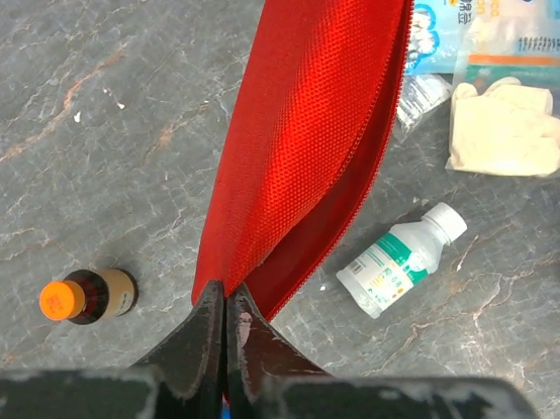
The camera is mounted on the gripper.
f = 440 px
Input: narrower than 4 inches, the bottle at (399, 260)?
1) No
2) Yes
Output: 2)
Input: Confirm or deny: the orange cap is wider than 2 inches.
1) No
2) Yes
Output: 1)
Input: How far does the orange cap at (63, 296) sit from the bottle at (399, 260)?
1) 19 inches
2) 38 inches
3) 5 inches
4) 10 inches
Output: 4)
